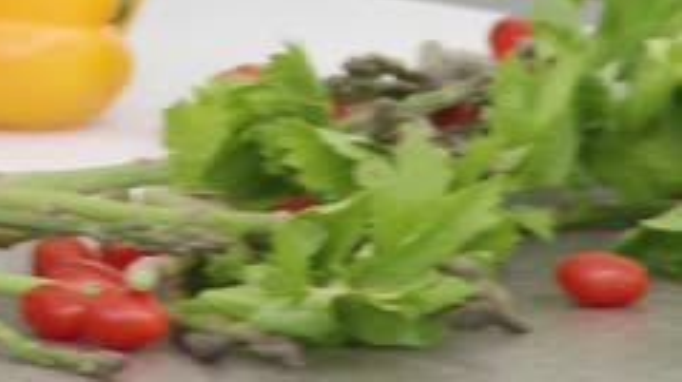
Question: What's the z-distance of the cherry tomato @ 603,277 from the camera, in centimeters? Return JSON.
Answer: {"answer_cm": 111.2}

Question: How big is the cherry tomato @ 603,277 along its longest side, in centimeters? Return JSON.
Answer: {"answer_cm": 2.4}

